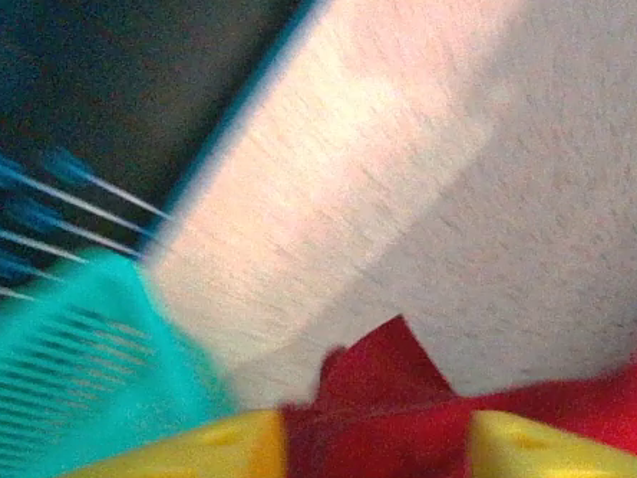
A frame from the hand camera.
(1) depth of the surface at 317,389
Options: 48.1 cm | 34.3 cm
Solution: 34.3 cm
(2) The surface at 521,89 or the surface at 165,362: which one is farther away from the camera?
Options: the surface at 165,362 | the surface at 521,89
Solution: the surface at 521,89
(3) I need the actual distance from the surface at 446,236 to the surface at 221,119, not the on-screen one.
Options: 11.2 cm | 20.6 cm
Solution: 20.6 cm
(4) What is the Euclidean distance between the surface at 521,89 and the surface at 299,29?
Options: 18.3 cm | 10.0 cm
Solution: 18.3 cm
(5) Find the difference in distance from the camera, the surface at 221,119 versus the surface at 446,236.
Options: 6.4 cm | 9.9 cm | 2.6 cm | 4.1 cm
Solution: 9.9 cm
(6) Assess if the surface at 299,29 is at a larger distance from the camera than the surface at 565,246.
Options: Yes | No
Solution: Yes
